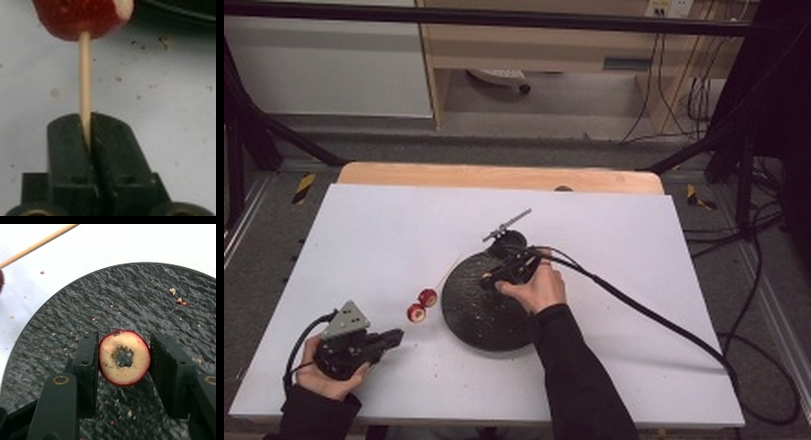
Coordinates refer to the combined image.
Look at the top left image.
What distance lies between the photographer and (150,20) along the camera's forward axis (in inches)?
7.66

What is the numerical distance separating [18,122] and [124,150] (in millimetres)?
69

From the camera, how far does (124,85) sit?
169 mm

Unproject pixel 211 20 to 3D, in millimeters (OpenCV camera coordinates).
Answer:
(37, -32, 168)

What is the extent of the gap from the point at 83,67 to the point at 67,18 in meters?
0.012

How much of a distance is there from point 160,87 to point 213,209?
0.168 feet

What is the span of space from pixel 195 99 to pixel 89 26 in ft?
0.280

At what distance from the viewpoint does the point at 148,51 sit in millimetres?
183

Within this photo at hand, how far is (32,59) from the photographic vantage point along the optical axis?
0.545ft

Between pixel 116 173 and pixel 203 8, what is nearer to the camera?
pixel 116 173

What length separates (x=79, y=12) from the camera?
0.096 m

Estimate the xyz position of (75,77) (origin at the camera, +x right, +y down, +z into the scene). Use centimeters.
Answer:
(-1.3, -1.2, 16.6)

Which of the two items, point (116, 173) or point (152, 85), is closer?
point (116, 173)

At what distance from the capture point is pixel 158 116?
16.4 centimetres

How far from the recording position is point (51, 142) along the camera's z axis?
9.2 cm

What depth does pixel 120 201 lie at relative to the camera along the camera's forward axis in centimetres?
7.6

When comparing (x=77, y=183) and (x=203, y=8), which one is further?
(x=203, y=8)

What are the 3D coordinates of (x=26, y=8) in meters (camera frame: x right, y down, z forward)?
(-0.035, -0.043, 0.182)

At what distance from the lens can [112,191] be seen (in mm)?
76

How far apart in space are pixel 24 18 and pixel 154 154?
0.078 meters

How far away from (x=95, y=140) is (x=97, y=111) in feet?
0.213
